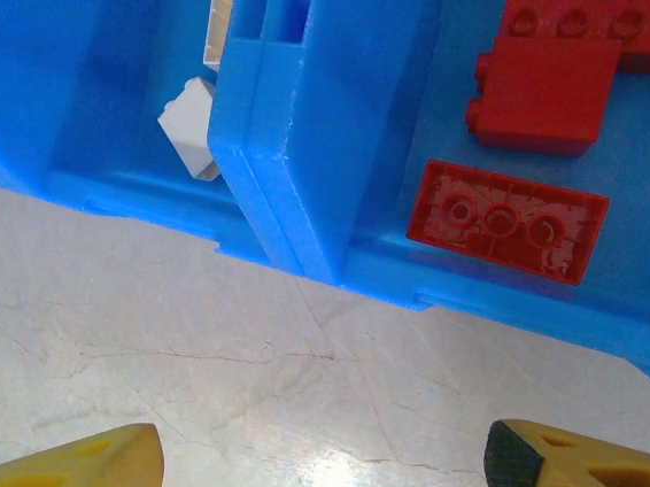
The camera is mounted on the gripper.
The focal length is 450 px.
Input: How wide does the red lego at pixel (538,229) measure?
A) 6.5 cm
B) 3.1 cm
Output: B
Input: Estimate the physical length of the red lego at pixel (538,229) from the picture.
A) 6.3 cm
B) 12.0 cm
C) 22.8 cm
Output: A
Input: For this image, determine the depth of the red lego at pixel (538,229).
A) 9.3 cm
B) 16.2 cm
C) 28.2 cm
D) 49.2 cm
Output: B
